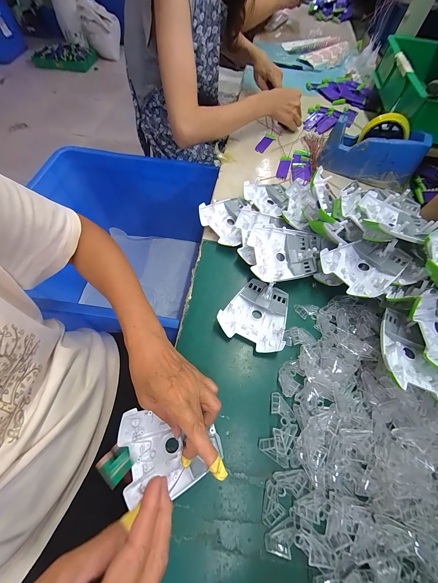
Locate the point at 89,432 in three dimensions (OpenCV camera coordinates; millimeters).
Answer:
(-200, 218, 341)

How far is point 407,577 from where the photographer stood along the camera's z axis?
22.4cm

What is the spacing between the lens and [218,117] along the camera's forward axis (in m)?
0.508

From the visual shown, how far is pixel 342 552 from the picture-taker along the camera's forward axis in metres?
0.227

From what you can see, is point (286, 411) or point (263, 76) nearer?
point (286, 411)

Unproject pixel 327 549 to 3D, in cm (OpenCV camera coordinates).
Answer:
(11.1, 26.4, 22.5)

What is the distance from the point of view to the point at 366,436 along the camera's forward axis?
0.257 m

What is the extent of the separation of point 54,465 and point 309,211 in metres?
0.557

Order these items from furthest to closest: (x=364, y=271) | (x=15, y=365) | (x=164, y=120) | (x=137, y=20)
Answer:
1. (x=164, y=120)
2. (x=137, y=20)
3. (x=364, y=271)
4. (x=15, y=365)

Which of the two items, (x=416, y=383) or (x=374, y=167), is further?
(x=374, y=167)

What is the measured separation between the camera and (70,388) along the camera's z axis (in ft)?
1.088

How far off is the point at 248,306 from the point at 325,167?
1.405ft

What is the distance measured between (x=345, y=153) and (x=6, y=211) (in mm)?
616

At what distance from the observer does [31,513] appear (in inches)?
10.77

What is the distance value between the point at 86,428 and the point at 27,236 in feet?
0.933

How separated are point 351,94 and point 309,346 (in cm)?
87.2

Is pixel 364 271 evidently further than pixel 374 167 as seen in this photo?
No

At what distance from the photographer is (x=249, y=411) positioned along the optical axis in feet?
0.966

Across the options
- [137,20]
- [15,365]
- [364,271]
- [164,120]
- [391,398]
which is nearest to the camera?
[15,365]

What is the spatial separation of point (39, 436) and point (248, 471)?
26.4cm

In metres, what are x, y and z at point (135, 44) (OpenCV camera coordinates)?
(-0.196, -0.582, 0.518)

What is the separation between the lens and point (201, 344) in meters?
0.334

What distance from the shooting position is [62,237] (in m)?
0.298
